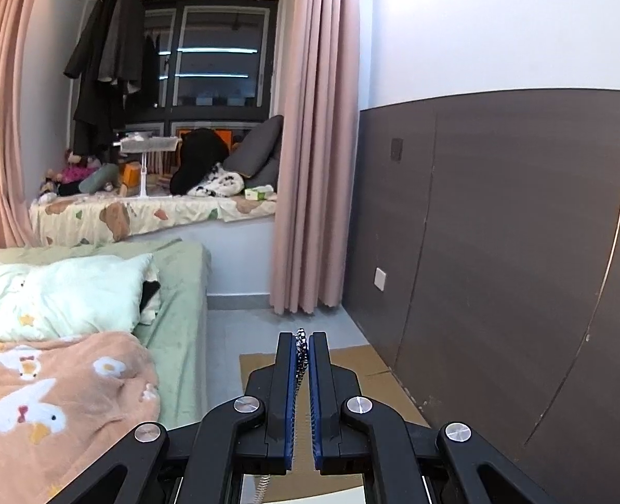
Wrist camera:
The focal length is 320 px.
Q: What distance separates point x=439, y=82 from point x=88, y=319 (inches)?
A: The segment joining point x=439, y=82 and point x=88, y=319 has a length of 54.6 in.
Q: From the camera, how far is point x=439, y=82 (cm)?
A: Measured from the camera, point x=439, y=82 is 102.4 cm away.
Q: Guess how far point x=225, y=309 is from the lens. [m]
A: Point x=225, y=309 lies at roughly 1.820 m from the camera.
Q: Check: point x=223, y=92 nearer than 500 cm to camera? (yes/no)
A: yes
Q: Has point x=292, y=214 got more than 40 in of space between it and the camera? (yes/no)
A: yes
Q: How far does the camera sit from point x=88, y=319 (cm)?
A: In this image, the depth of point x=88, y=319 is roughly 66.5 cm.
